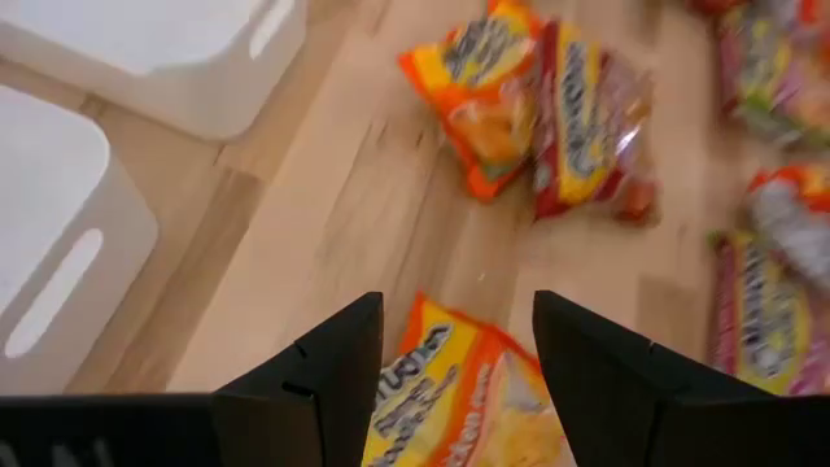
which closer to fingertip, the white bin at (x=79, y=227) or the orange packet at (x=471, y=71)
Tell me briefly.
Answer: Looks like the white bin.
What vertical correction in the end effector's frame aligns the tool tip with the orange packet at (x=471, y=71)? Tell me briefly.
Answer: It's 6.4 cm up.
